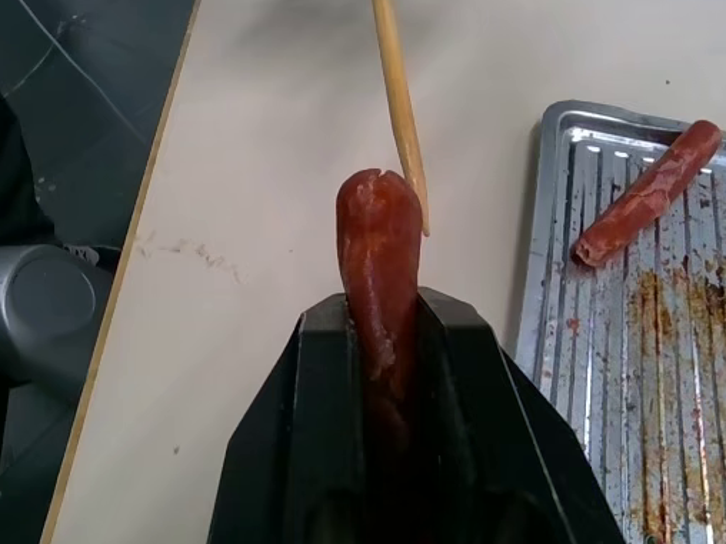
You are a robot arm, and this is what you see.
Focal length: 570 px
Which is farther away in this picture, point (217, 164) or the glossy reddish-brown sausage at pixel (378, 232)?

That would be point (217, 164).

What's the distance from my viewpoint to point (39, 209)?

Looks like 0.999 m.

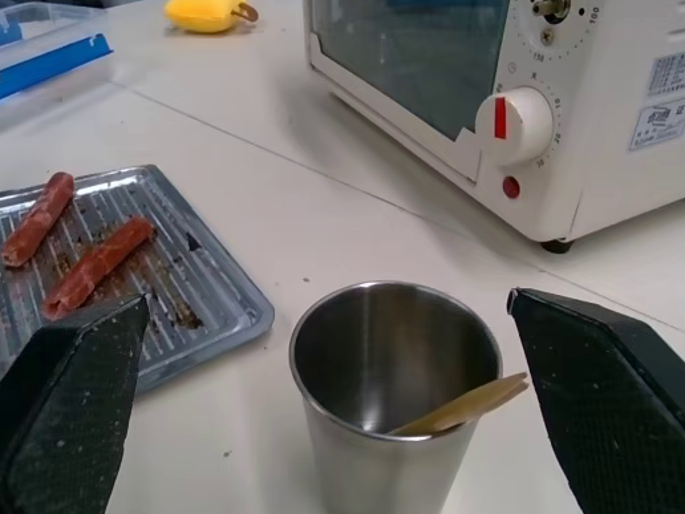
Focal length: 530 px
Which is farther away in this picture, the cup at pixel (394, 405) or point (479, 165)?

That would be point (479, 165).

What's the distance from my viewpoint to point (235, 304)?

Looks like 0.285 m.

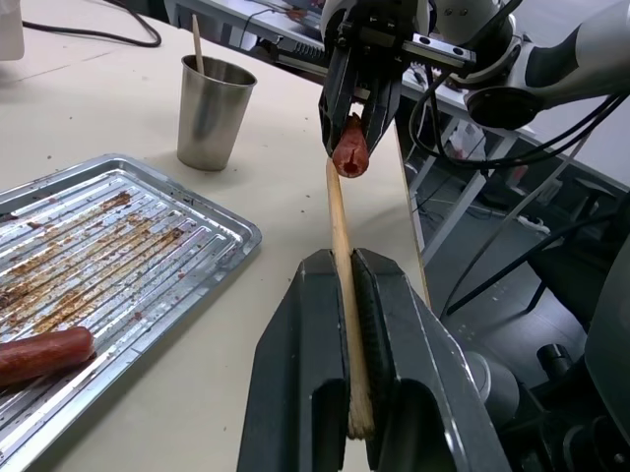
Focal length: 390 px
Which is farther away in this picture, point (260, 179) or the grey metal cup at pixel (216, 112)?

That would be point (260, 179).

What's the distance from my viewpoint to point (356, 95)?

Looks like 0.231 m.

